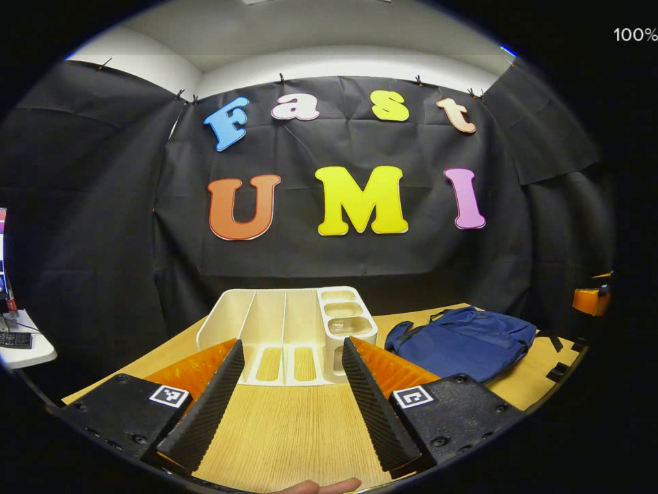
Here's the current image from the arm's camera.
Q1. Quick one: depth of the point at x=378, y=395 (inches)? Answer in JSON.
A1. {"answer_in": 3.0}

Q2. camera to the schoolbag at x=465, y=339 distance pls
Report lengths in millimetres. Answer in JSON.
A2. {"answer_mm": 417}

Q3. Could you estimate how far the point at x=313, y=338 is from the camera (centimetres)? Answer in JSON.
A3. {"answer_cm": 54.6}

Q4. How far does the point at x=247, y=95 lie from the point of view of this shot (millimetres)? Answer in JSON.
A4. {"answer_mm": 883}

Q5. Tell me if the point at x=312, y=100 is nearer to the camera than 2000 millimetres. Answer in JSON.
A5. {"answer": true}

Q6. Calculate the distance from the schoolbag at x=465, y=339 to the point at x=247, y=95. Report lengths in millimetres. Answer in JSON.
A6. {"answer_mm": 1503}

